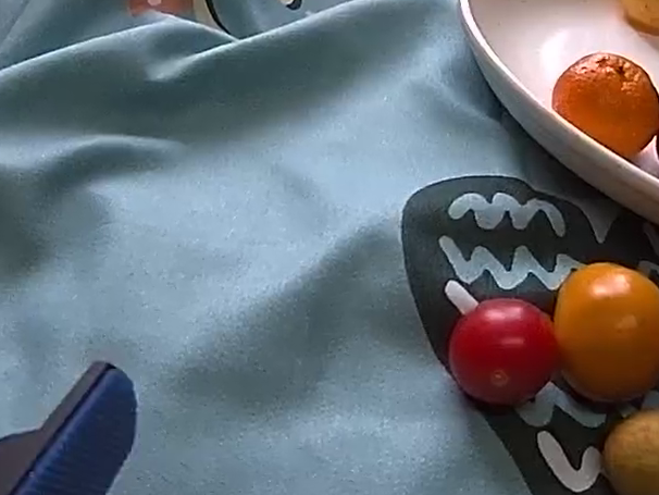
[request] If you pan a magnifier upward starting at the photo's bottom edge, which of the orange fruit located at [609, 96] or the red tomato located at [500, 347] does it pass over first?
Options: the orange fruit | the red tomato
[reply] the red tomato
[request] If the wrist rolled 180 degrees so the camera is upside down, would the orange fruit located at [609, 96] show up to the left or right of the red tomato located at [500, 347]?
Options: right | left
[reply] left
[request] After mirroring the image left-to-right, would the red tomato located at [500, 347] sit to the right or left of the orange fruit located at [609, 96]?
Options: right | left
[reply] right
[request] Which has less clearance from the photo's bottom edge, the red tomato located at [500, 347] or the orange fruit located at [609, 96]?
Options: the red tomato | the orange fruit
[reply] the red tomato
